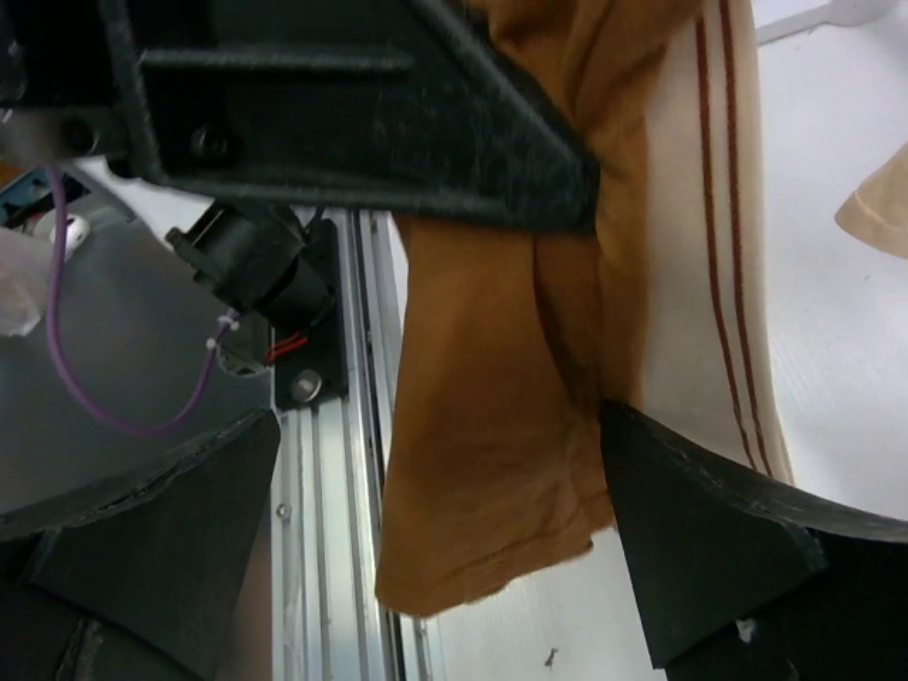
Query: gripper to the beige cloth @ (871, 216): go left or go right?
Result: right
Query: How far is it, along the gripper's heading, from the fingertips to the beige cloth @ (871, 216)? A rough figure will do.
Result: around 0.23 m
